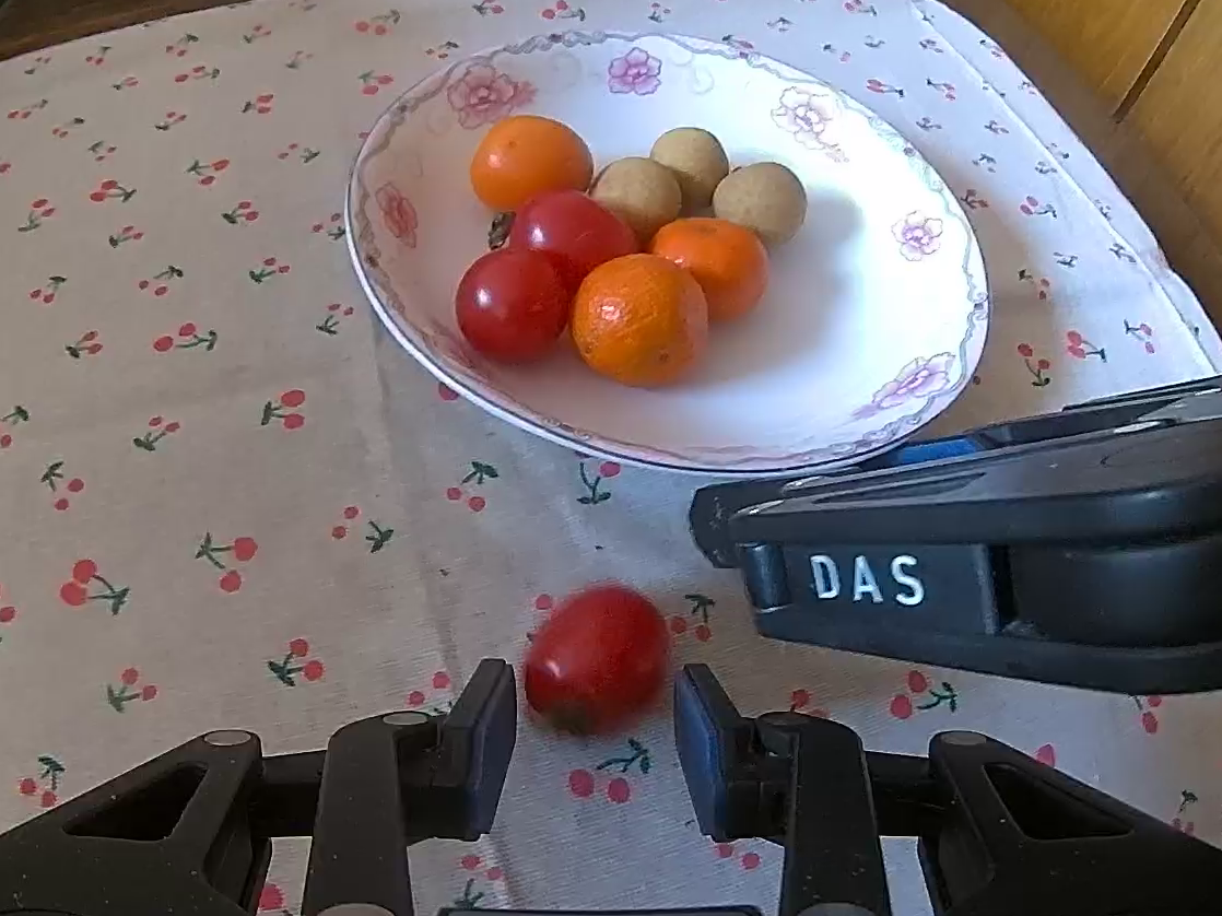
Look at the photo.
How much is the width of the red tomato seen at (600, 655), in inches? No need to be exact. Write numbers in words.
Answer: One inch
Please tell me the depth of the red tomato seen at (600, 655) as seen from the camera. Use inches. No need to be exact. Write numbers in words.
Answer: Six inches
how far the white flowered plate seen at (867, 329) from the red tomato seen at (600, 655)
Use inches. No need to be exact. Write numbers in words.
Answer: Five inches
